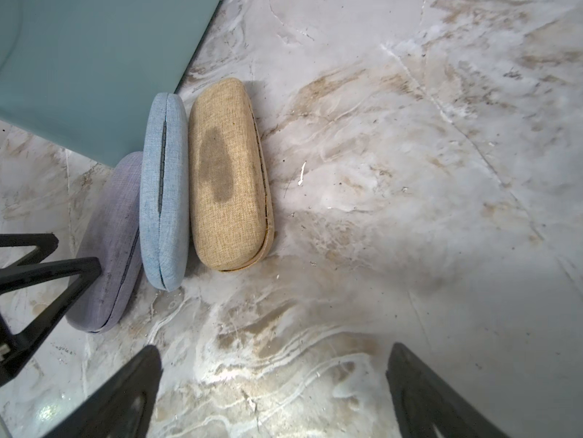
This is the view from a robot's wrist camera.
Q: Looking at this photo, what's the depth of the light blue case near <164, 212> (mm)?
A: 177mm
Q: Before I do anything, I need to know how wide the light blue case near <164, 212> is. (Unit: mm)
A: 37mm
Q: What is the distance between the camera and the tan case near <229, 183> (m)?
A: 0.178m
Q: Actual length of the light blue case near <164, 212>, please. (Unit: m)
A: 0.149m
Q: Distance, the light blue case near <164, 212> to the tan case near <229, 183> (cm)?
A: 5.1cm
